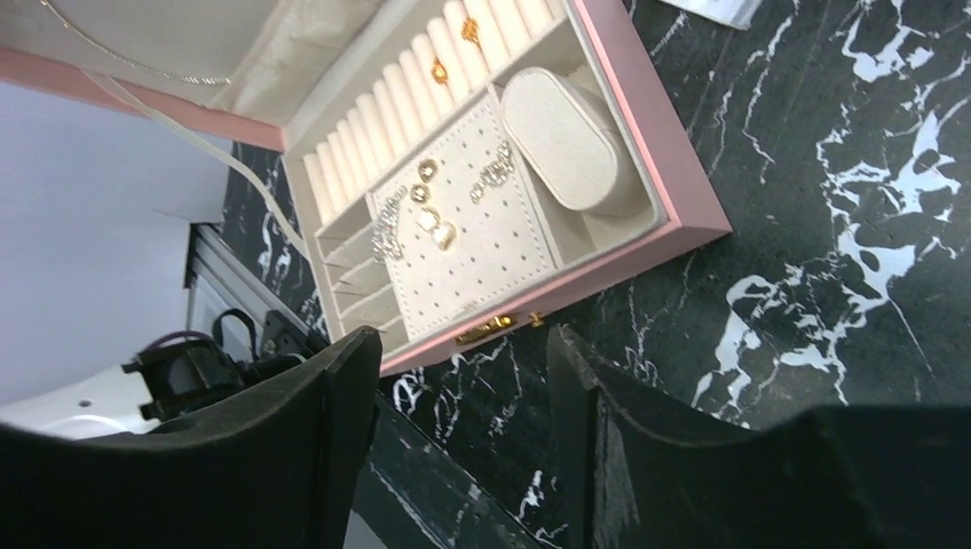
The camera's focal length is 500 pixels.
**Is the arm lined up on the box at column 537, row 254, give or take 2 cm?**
No

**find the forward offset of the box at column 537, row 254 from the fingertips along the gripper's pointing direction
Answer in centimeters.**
6.9 cm

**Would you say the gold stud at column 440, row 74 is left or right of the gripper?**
Left

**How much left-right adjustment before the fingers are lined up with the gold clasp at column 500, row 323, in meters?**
Right 0.016 m

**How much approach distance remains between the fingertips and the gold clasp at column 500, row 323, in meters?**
0.058 m

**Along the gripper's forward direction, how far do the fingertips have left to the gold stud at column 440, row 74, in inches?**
6.9 in

